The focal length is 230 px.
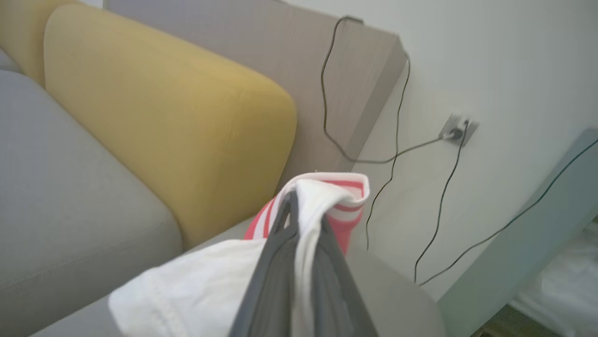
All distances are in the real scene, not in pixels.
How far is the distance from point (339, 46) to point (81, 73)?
84.3cm

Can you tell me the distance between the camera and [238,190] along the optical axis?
59.7 centimetres

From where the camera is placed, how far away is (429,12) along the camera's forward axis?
716mm

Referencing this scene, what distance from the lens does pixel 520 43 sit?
62.6cm

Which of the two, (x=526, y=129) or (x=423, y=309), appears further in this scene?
(x=526, y=129)

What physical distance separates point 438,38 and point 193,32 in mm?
871

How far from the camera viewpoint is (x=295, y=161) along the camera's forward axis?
0.74 meters

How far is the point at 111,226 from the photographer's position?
1.405 ft

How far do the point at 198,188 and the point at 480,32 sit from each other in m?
0.93

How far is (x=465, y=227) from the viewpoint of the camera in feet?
2.59

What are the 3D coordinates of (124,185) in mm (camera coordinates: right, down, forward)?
(-418, 15, 538)

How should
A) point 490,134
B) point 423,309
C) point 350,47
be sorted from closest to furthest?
1. point 423,309
2. point 350,47
3. point 490,134

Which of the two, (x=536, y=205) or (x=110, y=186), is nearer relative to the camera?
(x=110, y=186)

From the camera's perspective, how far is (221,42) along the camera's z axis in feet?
2.62

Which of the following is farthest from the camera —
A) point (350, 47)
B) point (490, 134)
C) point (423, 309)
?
point (490, 134)

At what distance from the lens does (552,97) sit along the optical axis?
0.61 metres

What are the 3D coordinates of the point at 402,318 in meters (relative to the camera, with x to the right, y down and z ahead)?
(0.208, 0.278, 0.448)

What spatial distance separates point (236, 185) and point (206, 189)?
71 mm

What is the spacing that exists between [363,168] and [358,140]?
202mm

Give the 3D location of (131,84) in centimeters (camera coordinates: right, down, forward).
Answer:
(-44.6, -25.0, 59.4)

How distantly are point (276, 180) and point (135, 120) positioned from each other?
1.393 feet

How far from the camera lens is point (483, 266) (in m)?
0.77
